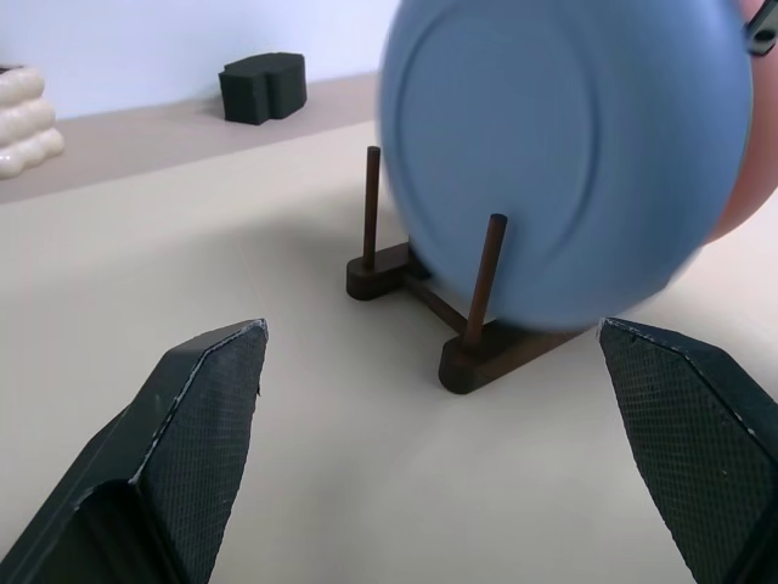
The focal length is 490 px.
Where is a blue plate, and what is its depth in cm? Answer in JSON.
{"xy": [573, 157], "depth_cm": 19.0}
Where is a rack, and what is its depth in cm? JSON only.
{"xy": [480, 346], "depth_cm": 25.3}
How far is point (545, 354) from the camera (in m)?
0.278
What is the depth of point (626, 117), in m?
0.173
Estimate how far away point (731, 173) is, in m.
0.182
